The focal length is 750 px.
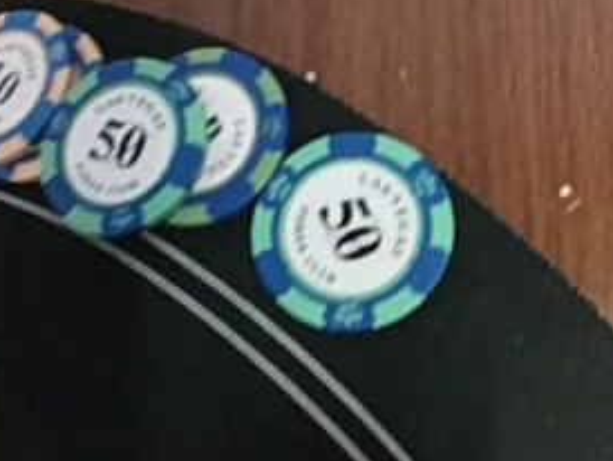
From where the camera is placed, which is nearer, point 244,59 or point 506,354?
point 506,354

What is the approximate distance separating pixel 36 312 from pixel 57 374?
1.5 centimetres

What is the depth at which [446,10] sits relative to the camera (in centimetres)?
16.0

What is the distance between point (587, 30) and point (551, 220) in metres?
0.04

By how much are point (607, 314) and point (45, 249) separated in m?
0.12

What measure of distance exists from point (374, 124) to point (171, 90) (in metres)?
0.04

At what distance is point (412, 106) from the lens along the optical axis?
0.16 m

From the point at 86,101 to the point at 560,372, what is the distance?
11.6 cm

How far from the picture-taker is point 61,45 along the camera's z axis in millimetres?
169

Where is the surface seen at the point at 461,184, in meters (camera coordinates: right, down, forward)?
(0.031, -0.009, 0.149)

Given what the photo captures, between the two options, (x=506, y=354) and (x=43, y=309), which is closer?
(x=506, y=354)

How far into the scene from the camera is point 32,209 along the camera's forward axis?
0.17 metres

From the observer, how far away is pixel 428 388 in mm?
138

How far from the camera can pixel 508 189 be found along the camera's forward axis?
14.6cm

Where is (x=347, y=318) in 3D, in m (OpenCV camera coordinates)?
(0.008, 0.017, 0.142)

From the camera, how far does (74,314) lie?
0.16 meters

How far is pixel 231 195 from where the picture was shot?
0.15 meters

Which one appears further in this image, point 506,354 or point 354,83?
point 354,83

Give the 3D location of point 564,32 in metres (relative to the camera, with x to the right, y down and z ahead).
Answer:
(0.055, -0.043, 0.152)

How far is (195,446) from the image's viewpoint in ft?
0.48

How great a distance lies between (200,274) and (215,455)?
0.04 metres
